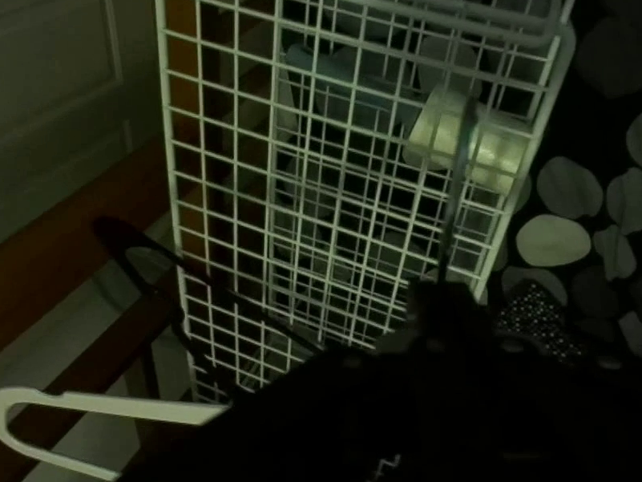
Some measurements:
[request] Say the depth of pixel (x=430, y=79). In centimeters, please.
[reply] 65.0
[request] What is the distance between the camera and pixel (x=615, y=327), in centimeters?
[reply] 77.6
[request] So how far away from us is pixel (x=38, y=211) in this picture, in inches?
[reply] 62.0
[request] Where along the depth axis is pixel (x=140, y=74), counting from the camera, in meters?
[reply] 1.727
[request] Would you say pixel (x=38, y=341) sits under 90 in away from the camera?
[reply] Yes.
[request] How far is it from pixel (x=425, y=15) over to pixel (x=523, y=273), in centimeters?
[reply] 55.8
